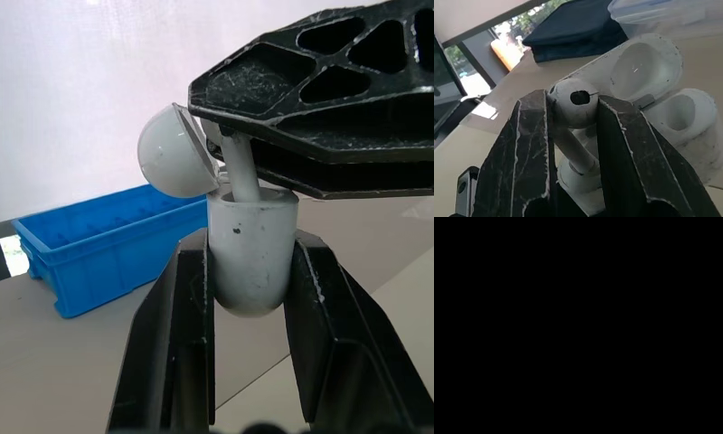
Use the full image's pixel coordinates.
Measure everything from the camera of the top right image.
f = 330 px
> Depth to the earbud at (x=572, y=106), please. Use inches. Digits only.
3.8
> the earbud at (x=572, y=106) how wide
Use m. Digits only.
0.012
